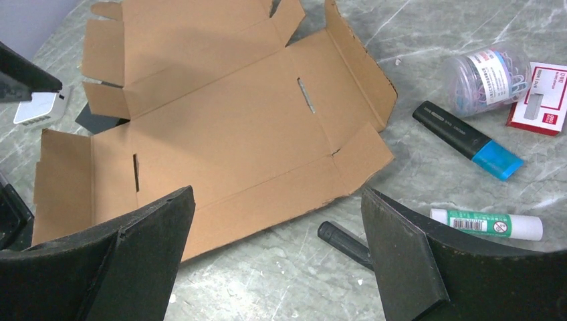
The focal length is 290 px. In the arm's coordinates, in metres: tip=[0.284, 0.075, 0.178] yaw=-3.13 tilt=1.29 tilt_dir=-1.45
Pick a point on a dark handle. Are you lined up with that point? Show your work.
Dark handle: pixel (331, 234)
Where the gripper would land if lowered straight down: (336, 236)
Gap right in the picture ≈ -0.005 m
Gap up in the picture ≈ 0.002 m
Picture right, in the arm's axes = (cos(yaw), sin(yaw)) = (cos(-3.13), sin(-3.13)) = (-1.000, -0.012)
Picture up, in the arm's axes = (-sin(yaw), cos(yaw)) = (0.012, -1.000)
Move = gap right · picture right + gap up · picture up = -0.005 · (-1.000, -0.012) + 0.002 · (0.012, -1.000) = (0.005, -0.002) m
Goal = tip + move = (0.284, 0.075) + (0.005, -0.002) = (0.289, 0.073) m
Distance to move = √(0.005² + (-0.002)²) = 0.005 m
Lined up (within 0.02 m)? 0.005 < 0.02, so yes
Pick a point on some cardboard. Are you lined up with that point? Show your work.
Cardboard: pixel (225, 134)
Where the gripper would land if lowered straight down: (336, 236)
Gap right in the picture ≈ -0.145 m
Gap up in the picture ≈ 0.143 m
Picture right, in the arm's axes = (cos(yaw), sin(yaw)) = (cos(-3.13), sin(-3.13)) = (-1.000, -0.012)
Picture up, in the arm's axes = (-sin(yaw), cos(yaw)) = (0.012, -1.000)
Move = gap right · picture right + gap up · picture up = -0.145 · (-1.000, -0.012) + 0.143 · (0.012, -1.000) = (0.147, -0.141) m
Goal = tip + move = (0.284, 0.075) + (0.147, -0.141) = (0.431, -0.066) m
Distance to move = √(0.147² + (-0.141)²) = 0.204 m
Lined up (within 0.02 m)? 0.204 ≥ 0.02, so no
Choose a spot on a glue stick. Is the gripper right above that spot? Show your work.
Glue stick: pixel (503, 225)
Where the gripper would land if lowered straight down: (336, 236)
Gap right in the picture ≈ 0.141 m
Gap up in the picture ≈ 0.002 m
Picture right, in the arm's axes = (cos(yaw), sin(yaw)) = (cos(-3.13), sin(-3.13)) = (-1.000, -0.012)
Picture up, in the arm's axes = (-sin(yaw), cos(yaw)) = (0.012, -1.000)
Move = gap right · picture right + gap up · picture up = 0.141 · (-1.000, -0.012) + 0.002 · (0.012, -1.000) = (-0.141, -0.004) m
Goal = tip + move = (0.284, 0.075) + (-0.141, -0.004) = (0.143, 0.071) m
Distance to move = √((-0.141)² + (-0.004)²) = 0.141 m
Lined up (within 0.02 m)? 0.141 ≥ 0.02, so no
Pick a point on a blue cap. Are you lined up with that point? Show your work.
Blue cap: pixel (501, 163)
Where the gripper would land if lowered straight down: (336, 236)
Gap right in the picture ≈ 0.153 m
Gap up in the picture ≈ 0.057 m
Picture right, in the arm's axes = (cos(yaw), sin(yaw)) = (cos(-3.13), sin(-3.13)) = (-1.000, -0.012)
Picture up, in the arm's axes = (-sin(yaw), cos(yaw)) = (0.012, -1.000)
Move = gap right · picture right + gap up · picture up = 0.153 · (-1.000, -0.012) + 0.057 · (0.012, -1.000) = (-0.152, -0.059) m
Goal = tip + move = (0.284, 0.075) + (-0.152, -0.059) = (0.132, 0.016) m
Distance to move = √((-0.152)² + (-0.059)²) = 0.163 m
Lined up (within 0.02 m)? 0.163 ≥ 0.02, so no
